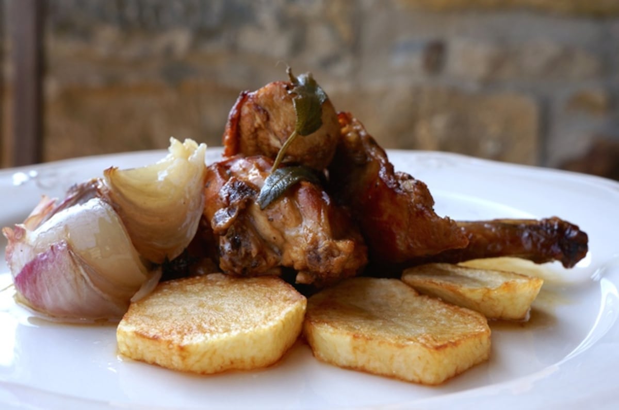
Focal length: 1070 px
(1) Check the length of the fried potato slice at (213, 324). Answer in inches.
Solution: It comes to about 2.3 inches.
(2) what's the real distance the roasted meat piece at (418, 222) to the fried potato slice at (213, 324)
Answer in inches.
Solution: I get 3.1 inches.
(3) What's the range from the camera to the fried potato slice at (213, 324)? Answer in inches.
Solution: 12.8 inches or so.
(4) Find the distance between the browned meat chunk at (279, 225) and the camera. Answer in inches.
Solution: Around 13.6 inches.
